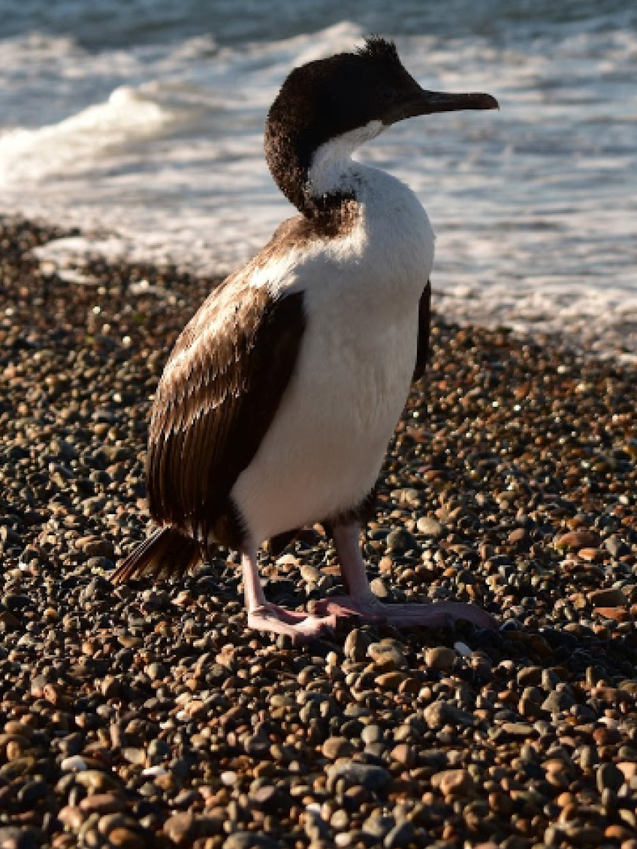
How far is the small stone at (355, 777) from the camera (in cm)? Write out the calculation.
Endpoints: (326, 773), (391, 776)
Physical size: about 16.6 cm
Apparent size = sqrt((391 - 326)^2 + (776 - 773)^2) = 65 px
Focal length: about 1520 px
Depth = focal length * physical size / apparent size = 1520 * 16.6 / 65 = 388.2 cm
